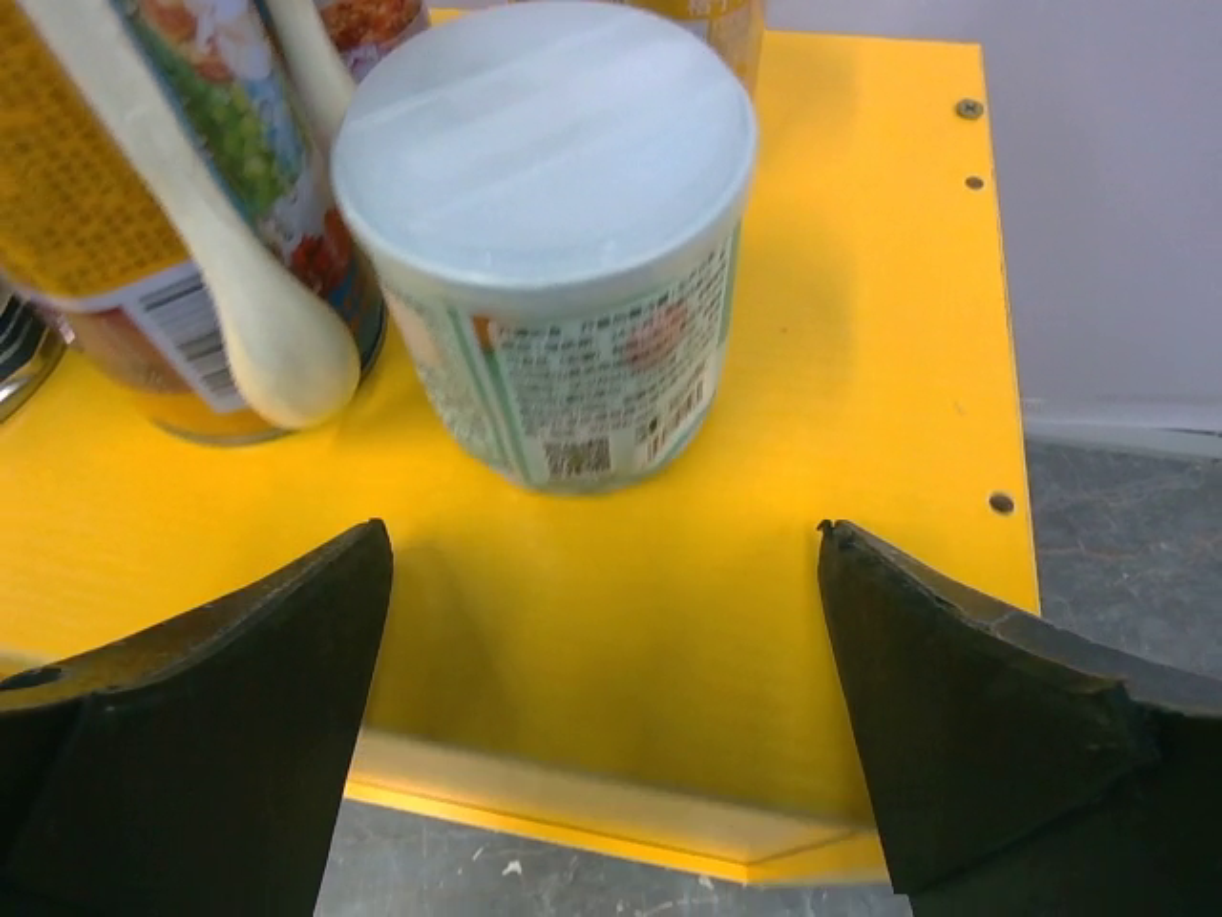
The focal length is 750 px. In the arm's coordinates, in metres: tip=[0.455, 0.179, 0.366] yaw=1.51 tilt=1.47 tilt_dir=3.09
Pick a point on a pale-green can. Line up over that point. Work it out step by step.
Pale-green can: at (554, 249)
Going straight down, the gripper lands at: (602, 558)
Offset right in the picture ≈ -0.004 m
Offset up in the picture ≈ 0.014 m
Picture right, in the arm's axes = (cos(yaw), sin(yaw)) = (cos(1.51), sin(1.51)) = (0.061, 0.998)
Picture up, in the arm's axes = (-sin(yaw), cos(yaw)) = (-0.998, 0.061)
Move = offset right · picture right + offset up · picture up = -0.004 · (0.061, 0.998) + 0.014 · (-0.998, 0.061) = (-0.014, -0.003) m
New position = tip + move = (0.455, 0.179) + (-0.014, -0.003) = (0.441, 0.176) m
Distance to move = √((-0.014)² + (-0.003)²) = 0.014 m
Lined up before the move (within 0.02 m)? 0.014 < 0.02, so yes
